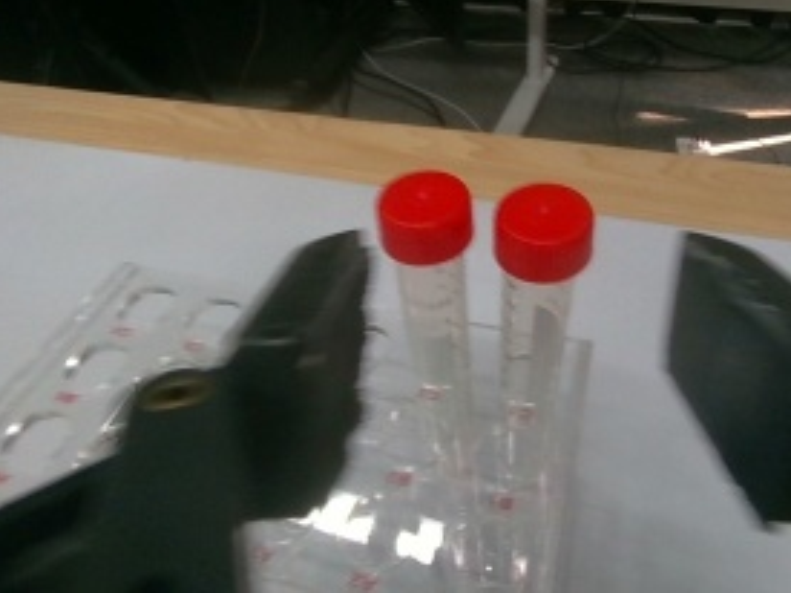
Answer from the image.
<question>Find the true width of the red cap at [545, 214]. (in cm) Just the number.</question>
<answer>2</answer>
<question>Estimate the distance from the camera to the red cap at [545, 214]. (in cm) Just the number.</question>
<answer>13</answer>
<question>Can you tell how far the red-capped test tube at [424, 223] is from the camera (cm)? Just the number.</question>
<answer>13</answer>
